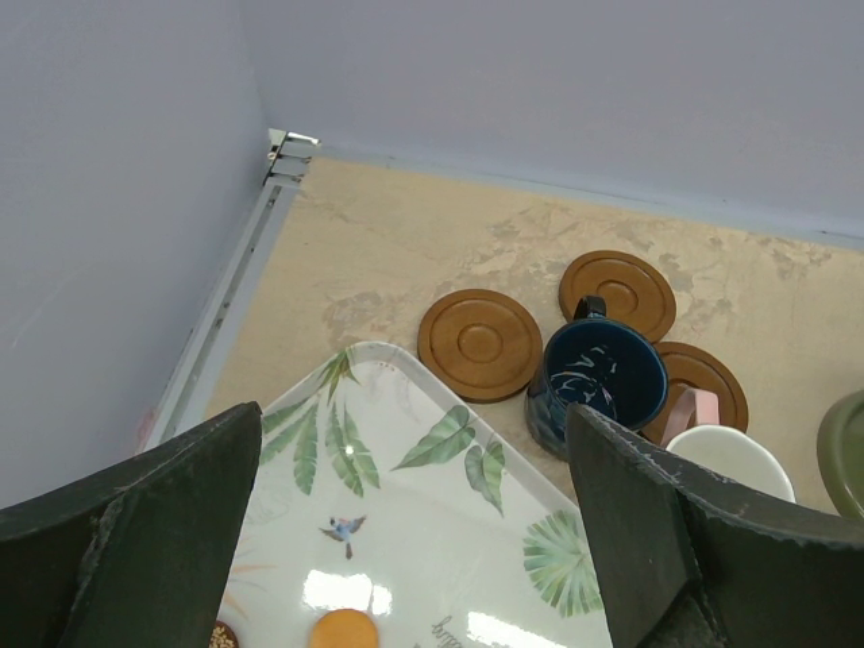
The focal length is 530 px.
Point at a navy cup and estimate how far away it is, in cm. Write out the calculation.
Location: (601, 365)
Opposite edges: (538, 443), (640, 334)
Size in pixels = sqrt((640 - 538)**2 + (443 - 334)**2) = 149 px
Real size ~ 11.4 cm
Depth = focal length * real size / size in pixels = 530 * 11.4 / 149 = 40.6 cm
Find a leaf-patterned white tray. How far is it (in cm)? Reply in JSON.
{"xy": [394, 512], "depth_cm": 38.6}
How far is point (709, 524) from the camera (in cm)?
7.2
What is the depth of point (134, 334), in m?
0.414
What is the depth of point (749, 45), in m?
0.442
